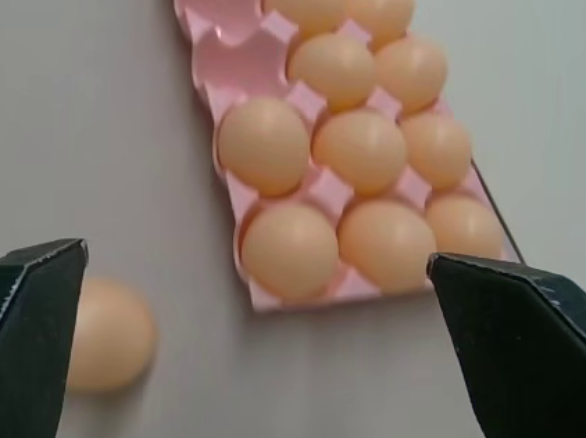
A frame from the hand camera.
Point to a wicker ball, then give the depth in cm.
No wicker ball in view, so I can't say.

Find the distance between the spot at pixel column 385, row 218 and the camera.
23.5 cm

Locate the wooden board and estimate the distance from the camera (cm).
I don't see the wooden board anywhere in the frame.

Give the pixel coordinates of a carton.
column 240, row 50

